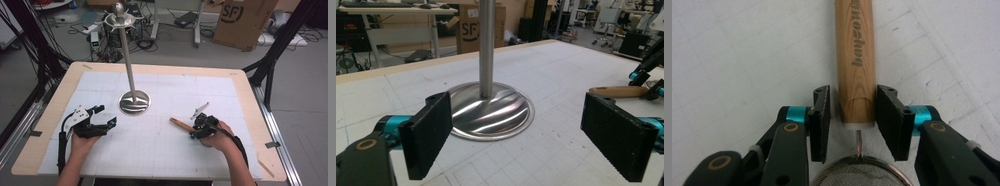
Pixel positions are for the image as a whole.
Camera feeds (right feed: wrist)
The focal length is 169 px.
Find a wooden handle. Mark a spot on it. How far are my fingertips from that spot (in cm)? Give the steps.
Where the fingertips would meet: at (849, 102), depth ≈ 11.2 cm
Wooden handle: at (856, 54), depth ≈ 8.6 cm
Ahead = object depth − fingertip depth = 8.6 − 11.2 = -2.6 cm
Right of the fingertips ≈ 0.2 cm
Down from the fingertips ≈ -2.6 cm
Distance = √(ahead² + right² + down²) = √((-2.6)² + 0.2² + (-2.6)²) = 3.7 cm
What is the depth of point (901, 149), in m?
0.068
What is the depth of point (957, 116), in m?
0.110
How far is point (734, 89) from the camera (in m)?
0.112
